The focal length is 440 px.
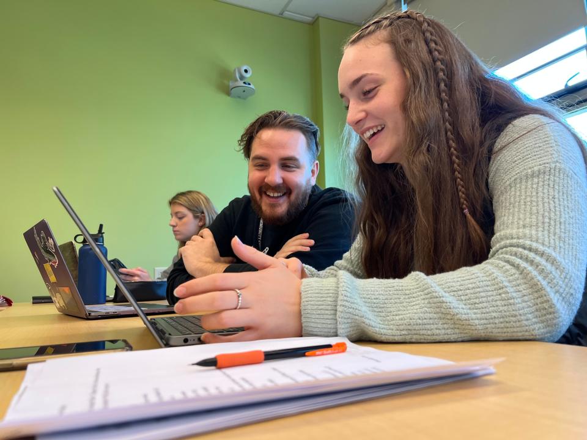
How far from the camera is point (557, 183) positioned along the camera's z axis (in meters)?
0.63

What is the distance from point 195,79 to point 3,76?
110cm

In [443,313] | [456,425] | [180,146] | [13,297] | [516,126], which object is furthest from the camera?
[180,146]

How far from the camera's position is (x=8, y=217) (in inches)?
95.9

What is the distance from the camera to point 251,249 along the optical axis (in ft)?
2.09

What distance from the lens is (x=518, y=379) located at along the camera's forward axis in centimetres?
36

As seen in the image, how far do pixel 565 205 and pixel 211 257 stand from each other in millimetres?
1207

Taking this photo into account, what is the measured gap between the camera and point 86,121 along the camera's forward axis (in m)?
2.65

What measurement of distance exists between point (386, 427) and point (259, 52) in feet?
10.6

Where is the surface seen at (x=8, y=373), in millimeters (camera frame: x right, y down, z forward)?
(-293, 158, 450)

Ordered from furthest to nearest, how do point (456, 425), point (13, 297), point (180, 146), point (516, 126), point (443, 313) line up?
point (180, 146) > point (13, 297) > point (516, 126) > point (443, 313) > point (456, 425)

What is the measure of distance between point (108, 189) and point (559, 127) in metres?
2.46

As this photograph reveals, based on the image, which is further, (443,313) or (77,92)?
(77,92)

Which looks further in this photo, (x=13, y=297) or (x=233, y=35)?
(x=233, y=35)

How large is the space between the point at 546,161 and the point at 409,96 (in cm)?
33

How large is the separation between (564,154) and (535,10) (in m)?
1.72

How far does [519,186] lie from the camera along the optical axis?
2.17ft

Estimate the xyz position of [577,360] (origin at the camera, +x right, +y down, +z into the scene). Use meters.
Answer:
(0.28, 0.14, 0.43)

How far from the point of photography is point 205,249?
5.30ft

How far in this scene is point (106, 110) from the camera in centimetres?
270

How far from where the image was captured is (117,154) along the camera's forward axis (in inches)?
106

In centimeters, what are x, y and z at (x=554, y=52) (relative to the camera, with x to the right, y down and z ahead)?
(117, -75, 196)

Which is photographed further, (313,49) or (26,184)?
(313,49)
